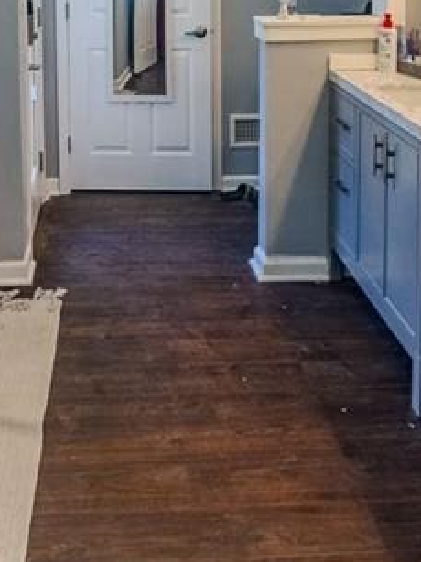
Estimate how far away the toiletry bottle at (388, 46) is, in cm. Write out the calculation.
Opposite edges: (387, 11), (387, 73)
Actual span ~ 25.1 cm
Span in pixels = 73 - 11 = 62 px
Focal length ~ 1360 px
Depth = focal length * actual span / span in pixels = 1360 * 25.1 / 62 = 550.6 cm
